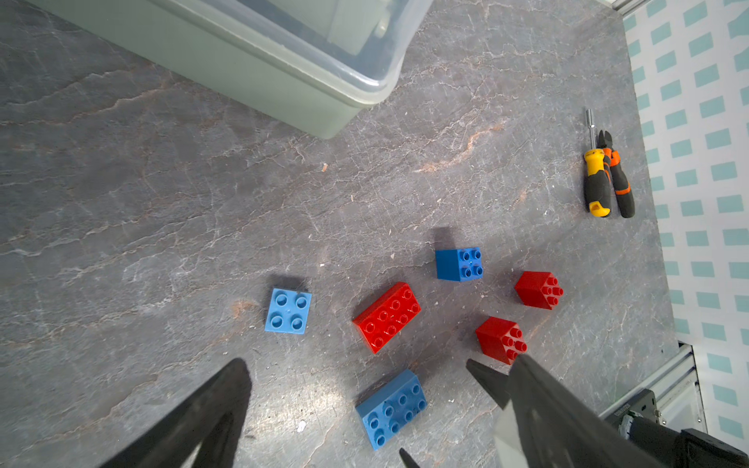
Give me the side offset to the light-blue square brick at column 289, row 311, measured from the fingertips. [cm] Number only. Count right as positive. -7
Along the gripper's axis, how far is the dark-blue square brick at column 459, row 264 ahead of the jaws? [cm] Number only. 17
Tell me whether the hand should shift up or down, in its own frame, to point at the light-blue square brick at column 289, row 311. down
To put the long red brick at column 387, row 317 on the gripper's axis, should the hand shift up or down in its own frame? down
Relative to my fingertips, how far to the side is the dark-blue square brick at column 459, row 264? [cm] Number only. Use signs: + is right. 9
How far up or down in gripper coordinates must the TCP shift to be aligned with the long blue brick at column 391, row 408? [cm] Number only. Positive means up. -16
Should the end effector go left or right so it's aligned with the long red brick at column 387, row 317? right
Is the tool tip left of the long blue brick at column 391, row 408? Yes.
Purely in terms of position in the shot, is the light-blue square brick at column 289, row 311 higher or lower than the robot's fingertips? Higher.
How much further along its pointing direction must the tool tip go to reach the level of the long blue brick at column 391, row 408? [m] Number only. 0.08
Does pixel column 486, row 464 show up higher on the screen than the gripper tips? No.
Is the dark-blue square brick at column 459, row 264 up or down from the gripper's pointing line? down
